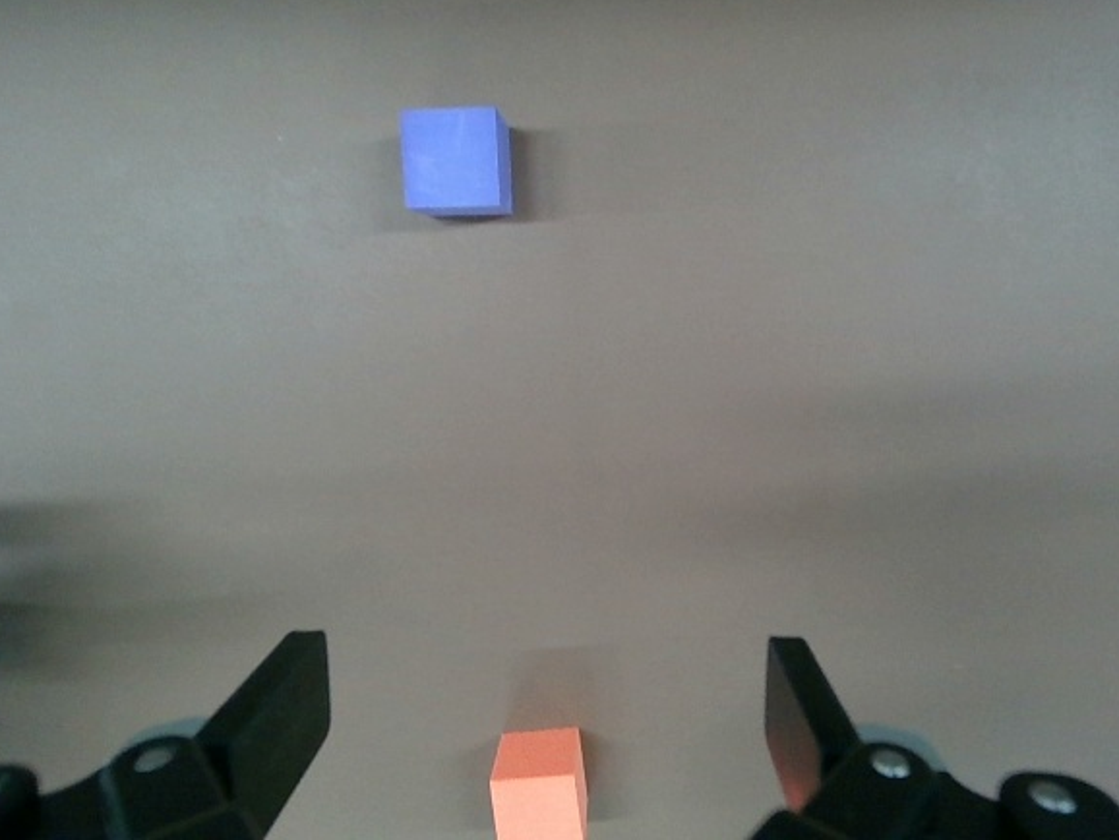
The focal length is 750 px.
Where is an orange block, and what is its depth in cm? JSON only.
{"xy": [541, 800], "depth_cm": 52.3}
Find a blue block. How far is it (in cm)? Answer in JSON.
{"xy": [453, 148], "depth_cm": 46.1}
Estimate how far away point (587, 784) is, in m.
0.583
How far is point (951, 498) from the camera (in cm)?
55.1
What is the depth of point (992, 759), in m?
0.578
